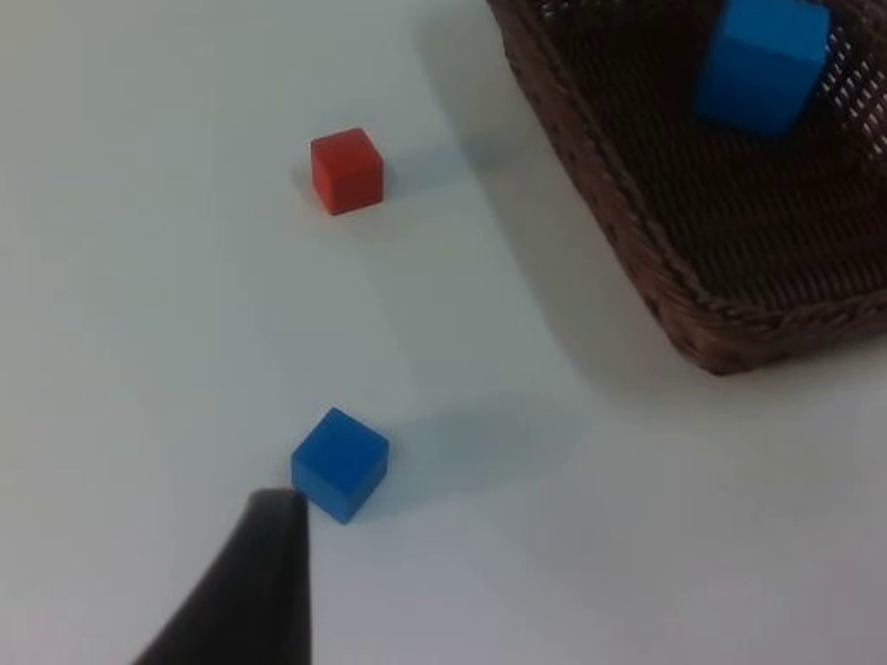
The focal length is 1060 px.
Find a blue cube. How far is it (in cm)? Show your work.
Position in the image: (764, 59)
Edges: (709, 45), (820, 79)
Size in the image = √((820 - 709)² + (79 - 45)²) = 116 px
True size ≈ 5.5 cm
Distance = focal length · true size / size in the image = 1060 · 5.5 / 116 = 50.3 cm
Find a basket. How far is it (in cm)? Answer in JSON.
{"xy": [566, 118], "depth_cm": 49.5}
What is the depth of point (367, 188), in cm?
53.7
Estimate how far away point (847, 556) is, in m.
0.418
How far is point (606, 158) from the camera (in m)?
0.469
